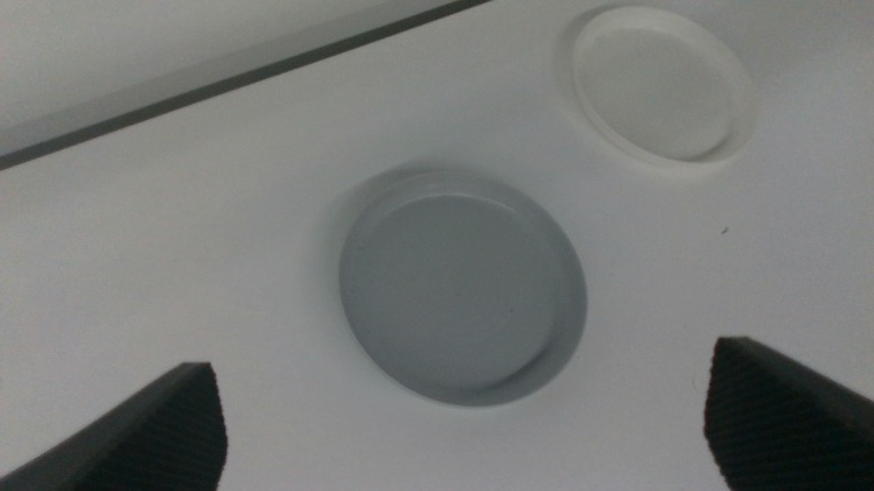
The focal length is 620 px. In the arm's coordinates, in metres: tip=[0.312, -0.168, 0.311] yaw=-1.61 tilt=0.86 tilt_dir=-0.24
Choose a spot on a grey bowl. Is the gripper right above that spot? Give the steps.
Grey bowl: at (462, 296)
Going straight down, the gripper lands: below the picture
Error right in the picture ≈ 0.080 m
Error up in the picture ≈ 0.140 m
Picture right, in the arm's axes = (cos(yaw), sin(yaw)) = (cos(-1.61), sin(-1.61)) = (-0.039, -0.999)
Picture up, in the arm's axes = (-sin(yaw), cos(yaw)) = (0.999, -0.039)
Move = error right × picture right + error up × picture up = 0.080 × (-0.039, -0.999) + 0.140 × (0.999, -0.039) = (0.137, -0.085) m
Goal = tip + move = (0.312, -0.168) + (0.137, -0.085) = (0.449, -0.253) m
Length of the move = √(0.137² + (-0.085)²) = 0.161 m
Lined up (within 0.02 m)? 0.161 ≥ 0.02, so no
